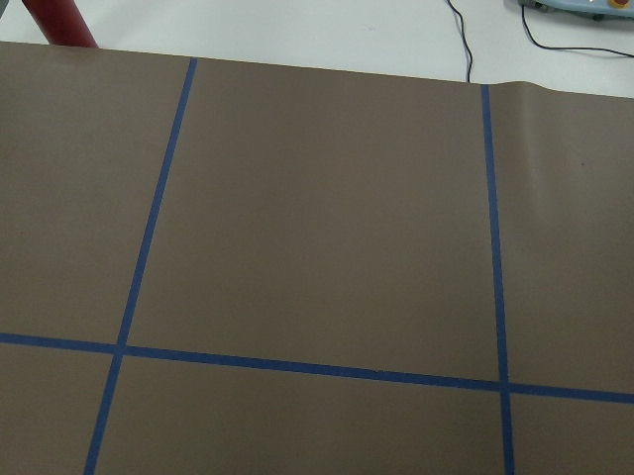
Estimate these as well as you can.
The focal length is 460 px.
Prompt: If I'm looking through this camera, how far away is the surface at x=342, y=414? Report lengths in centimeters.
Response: 46.1

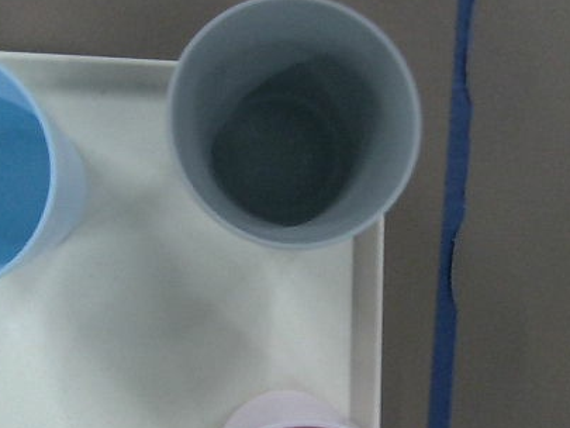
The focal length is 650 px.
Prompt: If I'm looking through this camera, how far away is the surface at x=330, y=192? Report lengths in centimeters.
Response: 27.1

